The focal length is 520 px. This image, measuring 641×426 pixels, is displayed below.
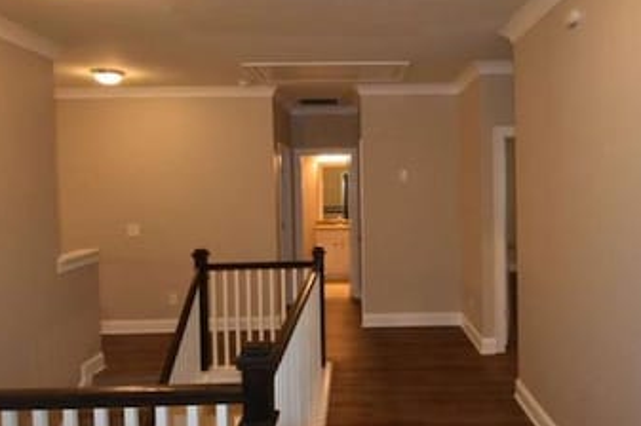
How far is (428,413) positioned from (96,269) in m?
3.03

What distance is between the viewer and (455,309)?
541 centimetres

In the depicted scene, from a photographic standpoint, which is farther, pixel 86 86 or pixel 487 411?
pixel 86 86

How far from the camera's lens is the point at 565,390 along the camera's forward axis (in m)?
2.68

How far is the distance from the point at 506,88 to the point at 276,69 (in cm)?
199

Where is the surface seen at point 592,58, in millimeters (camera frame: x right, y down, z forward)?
(1221, -694, 2207)

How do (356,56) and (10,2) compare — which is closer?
(10,2)

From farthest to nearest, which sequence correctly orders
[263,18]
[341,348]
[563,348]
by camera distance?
1. [341,348]
2. [263,18]
3. [563,348]

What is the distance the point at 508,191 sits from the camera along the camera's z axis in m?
4.75

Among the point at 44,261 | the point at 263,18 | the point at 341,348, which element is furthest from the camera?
the point at 341,348

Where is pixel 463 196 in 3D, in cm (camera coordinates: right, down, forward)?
(146, -17, 516)

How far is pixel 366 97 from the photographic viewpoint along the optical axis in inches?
210

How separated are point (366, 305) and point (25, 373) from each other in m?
3.02

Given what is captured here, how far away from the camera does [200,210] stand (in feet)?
18.6

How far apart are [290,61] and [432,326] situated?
9.83 ft

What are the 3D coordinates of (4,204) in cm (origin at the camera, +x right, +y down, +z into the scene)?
(-191, -6, 342)

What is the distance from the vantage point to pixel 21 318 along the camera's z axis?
3544 millimetres

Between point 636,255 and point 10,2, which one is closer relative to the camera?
point 636,255

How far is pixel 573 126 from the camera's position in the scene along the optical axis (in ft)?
7.98

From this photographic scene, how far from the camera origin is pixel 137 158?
5652 millimetres

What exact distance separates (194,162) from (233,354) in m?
2.14

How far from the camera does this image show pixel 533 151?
9.84ft

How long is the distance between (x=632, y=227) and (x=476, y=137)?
107 inches
